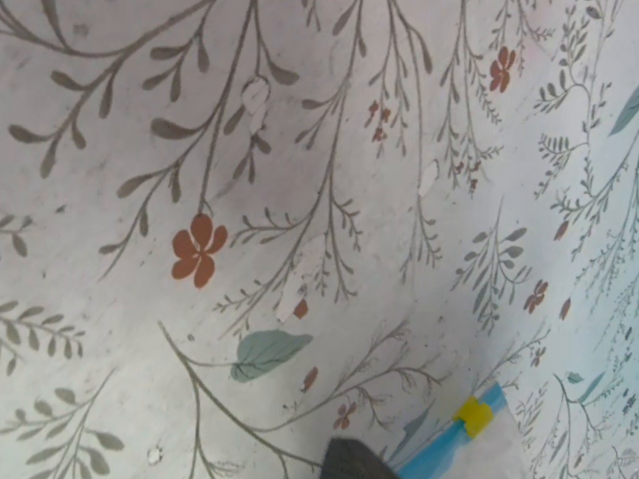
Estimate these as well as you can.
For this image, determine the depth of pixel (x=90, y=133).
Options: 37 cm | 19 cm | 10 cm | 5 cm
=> 10 cm
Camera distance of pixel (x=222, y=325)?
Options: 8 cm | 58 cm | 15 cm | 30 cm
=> 15 cm
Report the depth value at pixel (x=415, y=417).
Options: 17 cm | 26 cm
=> 26 cm
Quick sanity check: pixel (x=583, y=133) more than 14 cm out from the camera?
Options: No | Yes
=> Yes
